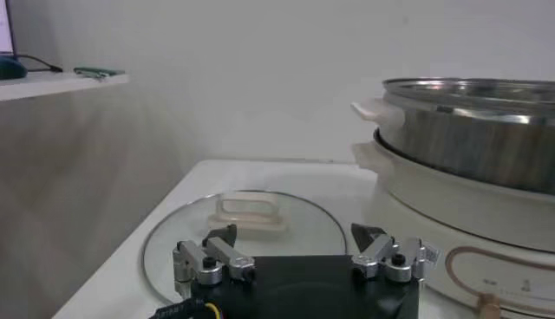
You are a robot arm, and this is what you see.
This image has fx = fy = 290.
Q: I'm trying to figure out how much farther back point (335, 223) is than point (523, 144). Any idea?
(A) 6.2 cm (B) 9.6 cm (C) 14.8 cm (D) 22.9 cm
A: D
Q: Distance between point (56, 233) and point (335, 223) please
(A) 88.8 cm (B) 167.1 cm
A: A
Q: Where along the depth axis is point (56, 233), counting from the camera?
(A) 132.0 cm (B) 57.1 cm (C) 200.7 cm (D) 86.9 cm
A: D
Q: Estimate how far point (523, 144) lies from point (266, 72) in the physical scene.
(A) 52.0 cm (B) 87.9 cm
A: A
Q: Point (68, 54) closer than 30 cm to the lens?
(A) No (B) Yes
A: A
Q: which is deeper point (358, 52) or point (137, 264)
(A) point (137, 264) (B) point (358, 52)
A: B
